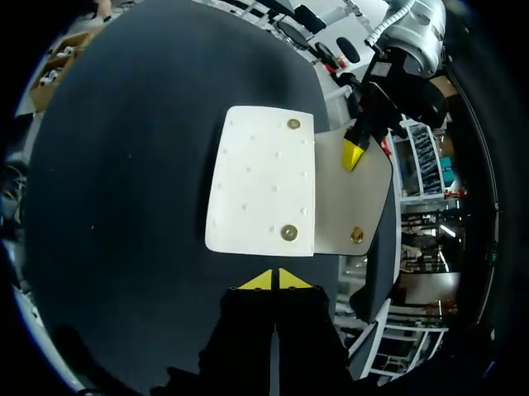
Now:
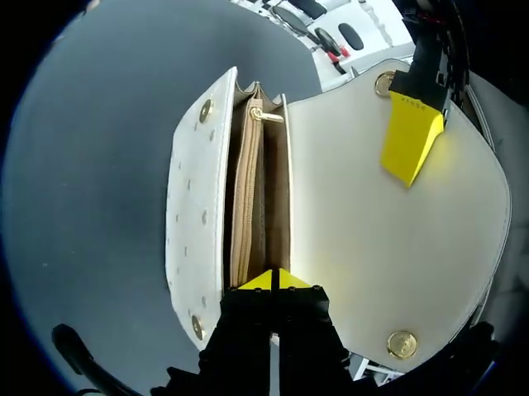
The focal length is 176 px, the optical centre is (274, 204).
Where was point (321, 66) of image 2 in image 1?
[321, 78]
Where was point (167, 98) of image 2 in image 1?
[218, 104]
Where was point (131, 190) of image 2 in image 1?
[195, 168]
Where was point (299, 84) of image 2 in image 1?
[308, 99]
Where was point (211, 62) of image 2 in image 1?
[245, 78]
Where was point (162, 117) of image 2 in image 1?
[216, 117]
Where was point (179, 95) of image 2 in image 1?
[227, 102]
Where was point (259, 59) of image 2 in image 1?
[278, 78]
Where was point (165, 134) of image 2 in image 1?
[220, 131]
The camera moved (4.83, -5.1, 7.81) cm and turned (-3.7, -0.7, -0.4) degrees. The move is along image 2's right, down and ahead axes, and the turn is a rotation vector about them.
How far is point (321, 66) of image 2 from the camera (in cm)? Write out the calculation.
Same point in image 1: (321, 78)
Lens distortion: too large to triangulate
Depth ≈ 201.7 cm
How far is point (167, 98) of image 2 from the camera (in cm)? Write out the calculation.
Same point in image 1: (218, 104)
Lens distortion: too large to triangulate
Depth ≈ 16.6 cm
